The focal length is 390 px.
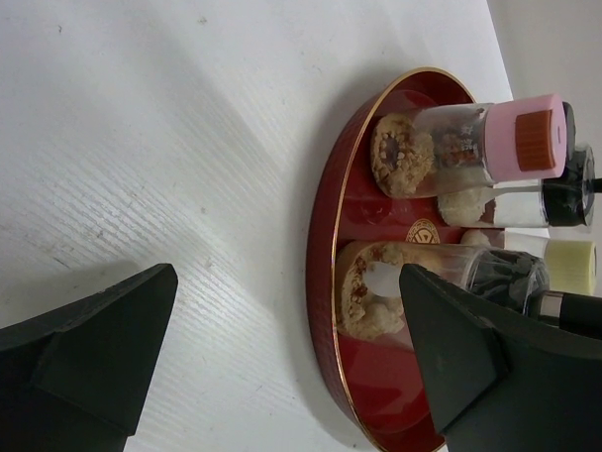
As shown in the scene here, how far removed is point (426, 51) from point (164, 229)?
28.7 cm

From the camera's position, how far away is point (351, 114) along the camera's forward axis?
0.260m

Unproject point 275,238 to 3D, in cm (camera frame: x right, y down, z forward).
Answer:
(-1.4, 0.7, 21.2)

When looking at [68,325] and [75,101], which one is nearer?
[68,325]

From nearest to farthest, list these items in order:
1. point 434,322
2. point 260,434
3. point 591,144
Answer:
point 434,322, point 260,434, point 591,144

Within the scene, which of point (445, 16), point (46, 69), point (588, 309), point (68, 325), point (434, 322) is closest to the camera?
point (68, 325)

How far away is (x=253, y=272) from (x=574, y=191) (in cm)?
23.5

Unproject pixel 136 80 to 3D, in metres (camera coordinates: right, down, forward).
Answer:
(-0.067, -0.059, 0.155)

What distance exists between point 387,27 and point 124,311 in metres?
0.277

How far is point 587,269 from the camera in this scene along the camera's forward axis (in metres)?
0.309

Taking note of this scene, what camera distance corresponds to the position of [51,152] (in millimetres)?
134

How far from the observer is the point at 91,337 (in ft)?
0.310

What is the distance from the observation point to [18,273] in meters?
0.127

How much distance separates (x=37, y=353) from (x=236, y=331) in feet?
0.400

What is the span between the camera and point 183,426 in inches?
6.77

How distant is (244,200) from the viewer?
196mm

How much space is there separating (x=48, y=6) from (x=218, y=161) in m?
0.084

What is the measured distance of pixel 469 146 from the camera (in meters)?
0.226

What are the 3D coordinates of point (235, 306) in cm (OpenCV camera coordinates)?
(-3.3, 4.0, 19.2)

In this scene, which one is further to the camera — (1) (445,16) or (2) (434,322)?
(1) (445,16)

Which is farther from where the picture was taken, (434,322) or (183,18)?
(183,18)

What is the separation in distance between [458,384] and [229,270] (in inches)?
4.83

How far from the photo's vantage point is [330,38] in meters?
0.243
